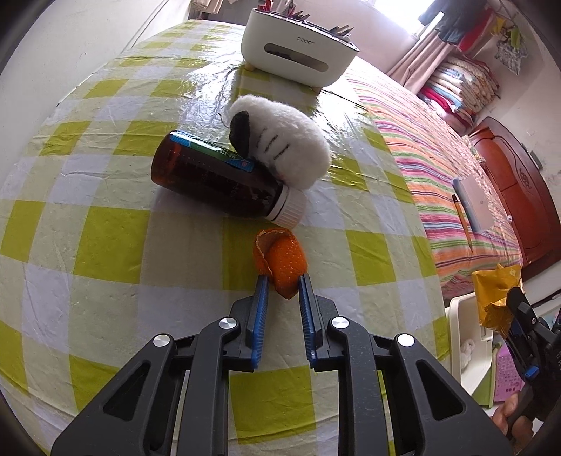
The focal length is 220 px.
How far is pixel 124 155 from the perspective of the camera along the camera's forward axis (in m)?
0.150

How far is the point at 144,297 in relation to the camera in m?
0.113

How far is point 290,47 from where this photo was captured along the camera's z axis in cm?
25.7

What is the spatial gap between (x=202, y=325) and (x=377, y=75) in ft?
3.919

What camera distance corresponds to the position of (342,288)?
0.562ft

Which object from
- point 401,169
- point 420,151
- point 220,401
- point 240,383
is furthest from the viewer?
point 420,151

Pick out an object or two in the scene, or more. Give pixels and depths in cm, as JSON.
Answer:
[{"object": "checked counter", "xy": [116, 241], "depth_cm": 12.0}, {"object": "white organizer", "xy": [298, 48], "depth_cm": 25.8}, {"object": "orange peel", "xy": [280, 261], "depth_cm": 12.7}, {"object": "white plush toy", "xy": [283, 140], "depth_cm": 12.2}]

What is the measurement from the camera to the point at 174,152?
12.0cm

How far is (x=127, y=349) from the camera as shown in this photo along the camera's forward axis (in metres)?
0.092

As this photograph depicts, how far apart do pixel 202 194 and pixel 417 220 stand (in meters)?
0.285

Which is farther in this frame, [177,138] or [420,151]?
[420,151]

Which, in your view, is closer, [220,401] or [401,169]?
[220,401]

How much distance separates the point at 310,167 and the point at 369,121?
0.348 m

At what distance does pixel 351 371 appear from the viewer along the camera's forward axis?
0.053 meters

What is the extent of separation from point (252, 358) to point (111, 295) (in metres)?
0.107

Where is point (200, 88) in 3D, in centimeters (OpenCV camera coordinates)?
(-11.1, -19.4, 23.4)

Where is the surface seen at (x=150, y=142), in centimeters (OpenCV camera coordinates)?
(-12.5, -8.4, 16.7)

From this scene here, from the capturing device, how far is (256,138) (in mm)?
124
